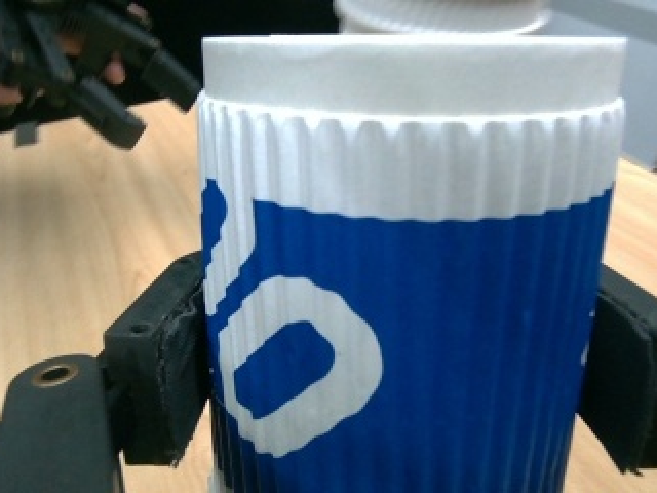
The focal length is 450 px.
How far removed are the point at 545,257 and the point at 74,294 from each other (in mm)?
332

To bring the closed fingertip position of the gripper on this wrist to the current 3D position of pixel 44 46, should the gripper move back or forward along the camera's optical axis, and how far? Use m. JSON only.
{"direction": "forward", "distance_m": 0.132}

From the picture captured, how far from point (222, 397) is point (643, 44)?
5.438 ft

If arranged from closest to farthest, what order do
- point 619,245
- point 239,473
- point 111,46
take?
point 239,473 → point 111,46 → point 619,245

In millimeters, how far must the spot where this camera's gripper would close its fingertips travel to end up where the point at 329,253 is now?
62

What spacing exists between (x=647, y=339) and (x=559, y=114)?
3.8 cm

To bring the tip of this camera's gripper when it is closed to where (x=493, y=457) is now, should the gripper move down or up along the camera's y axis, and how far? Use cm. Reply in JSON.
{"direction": "down", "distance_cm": 2.2}

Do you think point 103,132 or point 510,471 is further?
point 103,132

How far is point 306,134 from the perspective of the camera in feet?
0.161

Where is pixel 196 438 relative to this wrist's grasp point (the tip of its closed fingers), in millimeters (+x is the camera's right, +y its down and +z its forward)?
(-83, 96, 128)

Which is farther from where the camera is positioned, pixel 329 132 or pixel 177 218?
pixel 177 218

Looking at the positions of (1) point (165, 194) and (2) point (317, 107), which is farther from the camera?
(1) point (165, 194)

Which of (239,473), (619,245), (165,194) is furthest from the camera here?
(165,194)

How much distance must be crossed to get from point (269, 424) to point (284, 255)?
0.025m

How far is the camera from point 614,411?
0.230 feet

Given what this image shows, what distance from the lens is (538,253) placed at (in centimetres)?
5.2

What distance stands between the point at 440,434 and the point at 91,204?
404 millimetres

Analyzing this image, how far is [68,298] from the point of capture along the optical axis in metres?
0.311

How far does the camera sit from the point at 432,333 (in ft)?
0.171

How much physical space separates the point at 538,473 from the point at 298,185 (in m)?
0.056

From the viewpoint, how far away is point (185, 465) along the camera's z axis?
0.754ft

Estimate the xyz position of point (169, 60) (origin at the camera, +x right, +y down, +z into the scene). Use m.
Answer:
(-0.113, -0.132, 0.320)

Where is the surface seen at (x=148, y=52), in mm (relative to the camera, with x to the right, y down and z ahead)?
(-124, -134, 311)

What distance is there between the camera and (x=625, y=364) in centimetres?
6.7

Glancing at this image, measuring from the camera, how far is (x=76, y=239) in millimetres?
357

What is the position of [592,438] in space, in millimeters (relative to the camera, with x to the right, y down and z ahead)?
(145, 105, 239)

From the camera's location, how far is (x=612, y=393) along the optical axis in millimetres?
71
